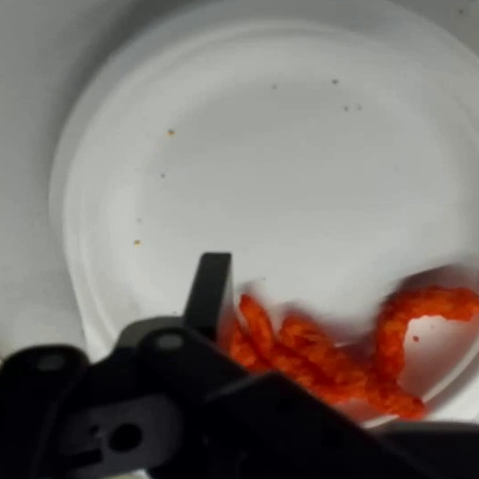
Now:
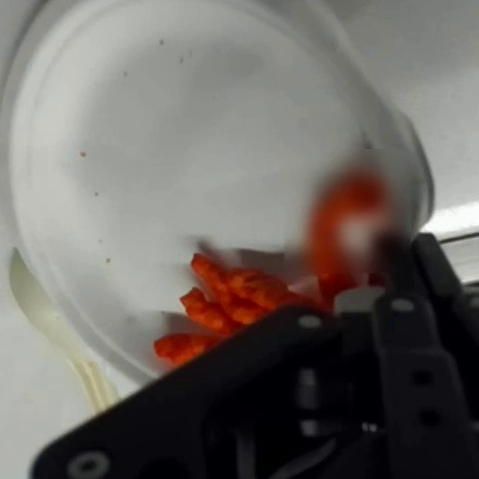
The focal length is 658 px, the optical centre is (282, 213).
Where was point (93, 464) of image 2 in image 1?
on the gripper
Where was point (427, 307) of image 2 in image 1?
on the gripper
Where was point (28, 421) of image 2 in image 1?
out of view
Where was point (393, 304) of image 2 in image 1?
on the gripper
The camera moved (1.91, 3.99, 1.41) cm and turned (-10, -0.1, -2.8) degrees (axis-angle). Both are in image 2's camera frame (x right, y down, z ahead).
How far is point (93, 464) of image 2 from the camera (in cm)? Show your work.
Match in image 1: it moves with the camera, so can't triangulate
Estimated depth ≈ 8.6 cm
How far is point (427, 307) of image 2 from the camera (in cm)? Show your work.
Match in image 1: it moves with the camera, so can't triangulate
Estimated depth ≈ 12.9 cm
